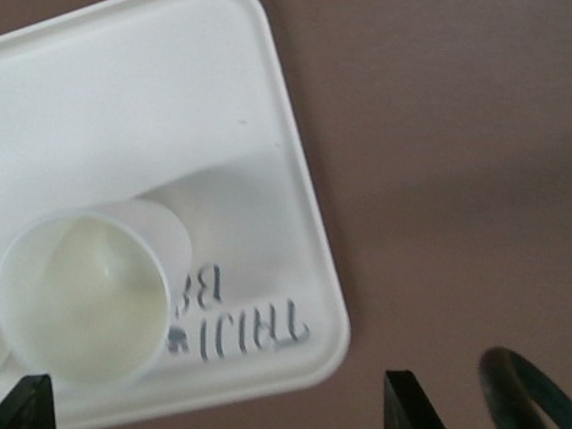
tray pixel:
(x=266, y=117)
